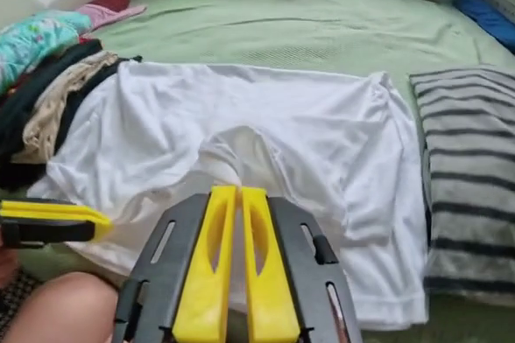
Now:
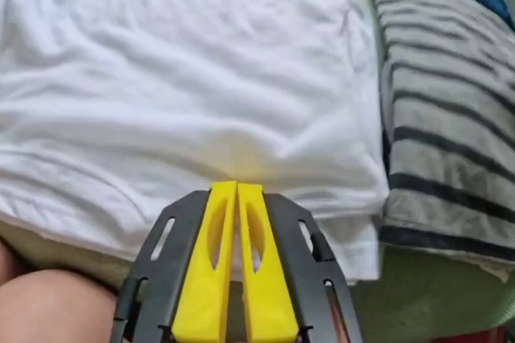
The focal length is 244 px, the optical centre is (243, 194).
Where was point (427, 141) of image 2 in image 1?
[457, 210]
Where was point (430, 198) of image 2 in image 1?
[460, 253]
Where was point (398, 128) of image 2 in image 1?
[434, 203]
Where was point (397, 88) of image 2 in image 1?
[433, 171]
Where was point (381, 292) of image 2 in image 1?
[431, 335]
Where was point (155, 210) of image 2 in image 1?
hidden
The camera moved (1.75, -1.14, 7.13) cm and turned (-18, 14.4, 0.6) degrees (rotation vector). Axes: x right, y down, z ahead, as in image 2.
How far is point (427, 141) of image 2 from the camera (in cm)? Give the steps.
Same point in image 1: (457, 210)
Lens distortion: too large to triangulate
Depth ≈ 14.6 cm
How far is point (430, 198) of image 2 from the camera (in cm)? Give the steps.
Same point in image 1: (460, 253)
Lens distortion: too large to triangulate
Depth ≈ 14.3 cm
